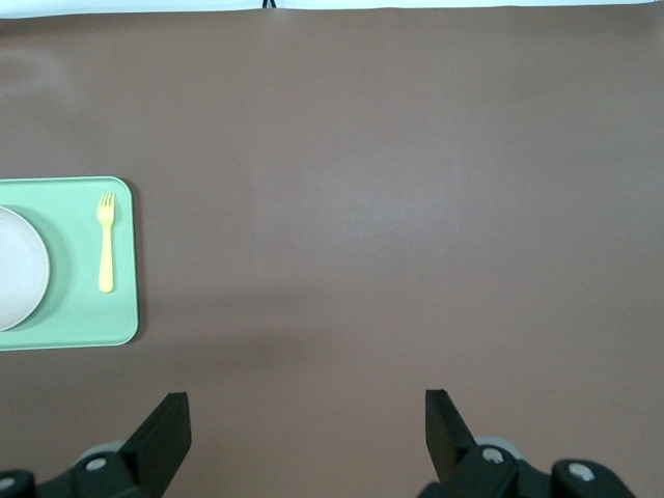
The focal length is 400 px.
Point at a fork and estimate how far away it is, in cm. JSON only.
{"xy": [105, 242], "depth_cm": 62.4}
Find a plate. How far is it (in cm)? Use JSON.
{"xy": [16, 270], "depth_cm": 62.3}
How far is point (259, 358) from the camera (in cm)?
64.1
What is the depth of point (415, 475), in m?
0.65
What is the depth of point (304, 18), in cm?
62.7
